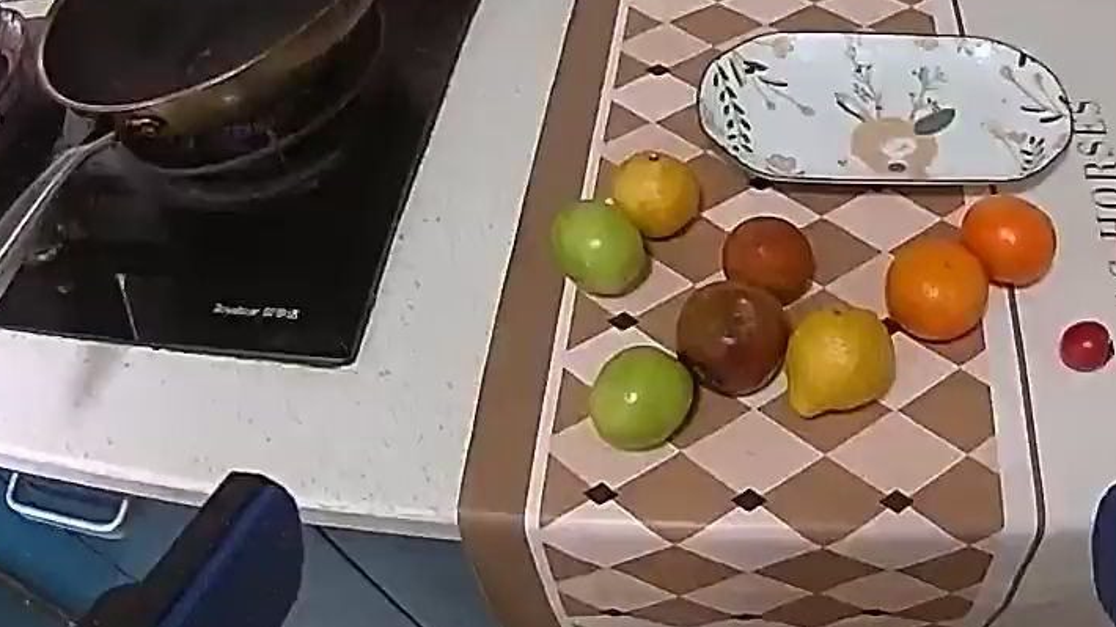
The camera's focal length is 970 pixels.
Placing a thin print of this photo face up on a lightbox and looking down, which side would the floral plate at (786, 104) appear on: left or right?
right
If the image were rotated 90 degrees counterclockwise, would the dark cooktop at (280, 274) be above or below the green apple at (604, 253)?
below
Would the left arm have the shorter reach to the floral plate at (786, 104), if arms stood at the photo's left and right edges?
no
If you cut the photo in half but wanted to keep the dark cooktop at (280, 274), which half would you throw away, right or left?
right
